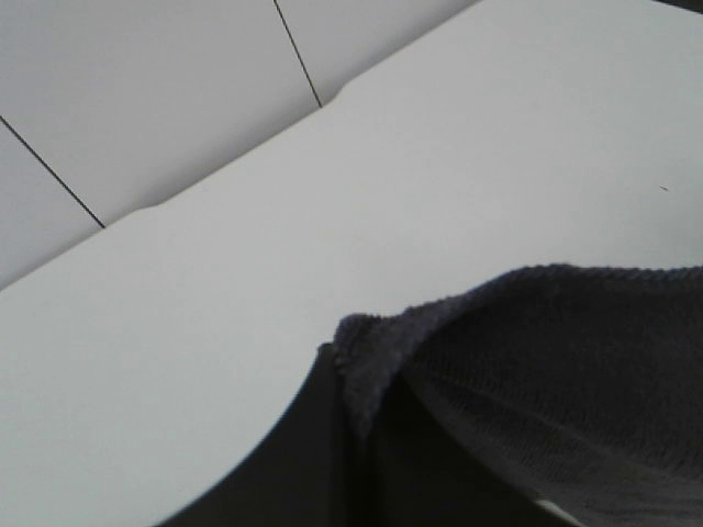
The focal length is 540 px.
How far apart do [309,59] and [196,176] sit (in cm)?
26.3

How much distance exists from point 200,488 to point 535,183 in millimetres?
472

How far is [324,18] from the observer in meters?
0.851

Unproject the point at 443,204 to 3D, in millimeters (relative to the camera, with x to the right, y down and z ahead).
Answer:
(112, -42, 646)

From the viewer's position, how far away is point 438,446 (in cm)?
7.7

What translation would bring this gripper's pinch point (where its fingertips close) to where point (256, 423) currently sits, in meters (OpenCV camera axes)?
(-0.092, 0.150, 0.416)

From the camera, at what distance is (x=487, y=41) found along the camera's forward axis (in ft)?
2.768

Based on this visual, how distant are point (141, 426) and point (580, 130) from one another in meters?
0.601

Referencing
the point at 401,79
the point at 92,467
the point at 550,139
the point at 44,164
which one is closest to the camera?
the point at 92,467

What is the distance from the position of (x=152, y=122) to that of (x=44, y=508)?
1.691ft

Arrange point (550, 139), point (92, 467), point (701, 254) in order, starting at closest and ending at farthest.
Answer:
1. point (701, 254)
2. point (92, 467)
3. point (550, 139)

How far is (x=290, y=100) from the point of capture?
897 millimetres

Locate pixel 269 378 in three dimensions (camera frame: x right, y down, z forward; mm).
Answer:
(-83, 145, 567)

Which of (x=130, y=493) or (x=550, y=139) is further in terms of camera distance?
(x=550, y=139)

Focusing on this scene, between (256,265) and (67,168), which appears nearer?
(256,265)

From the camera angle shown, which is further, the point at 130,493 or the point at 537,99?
the point at 537,99

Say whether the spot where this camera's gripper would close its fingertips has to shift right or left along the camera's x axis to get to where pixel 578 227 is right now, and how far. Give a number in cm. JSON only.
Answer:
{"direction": "right", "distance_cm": 23.7}

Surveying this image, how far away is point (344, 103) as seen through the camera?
86.3cm

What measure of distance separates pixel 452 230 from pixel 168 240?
0.410 meters

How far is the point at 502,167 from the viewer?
65.5 centimetres

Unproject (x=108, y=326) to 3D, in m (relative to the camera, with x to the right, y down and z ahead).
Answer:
(-0.309, 0.112, 0.701)

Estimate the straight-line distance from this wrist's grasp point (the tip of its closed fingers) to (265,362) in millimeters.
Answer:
481

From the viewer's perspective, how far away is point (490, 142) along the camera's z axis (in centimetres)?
69.1

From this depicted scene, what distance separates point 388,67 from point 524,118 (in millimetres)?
279

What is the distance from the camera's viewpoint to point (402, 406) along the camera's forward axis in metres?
0.089

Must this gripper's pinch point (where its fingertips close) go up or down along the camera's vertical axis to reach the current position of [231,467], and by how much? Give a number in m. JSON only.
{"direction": "down", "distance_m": 0.183}

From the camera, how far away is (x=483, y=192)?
25.14 inches
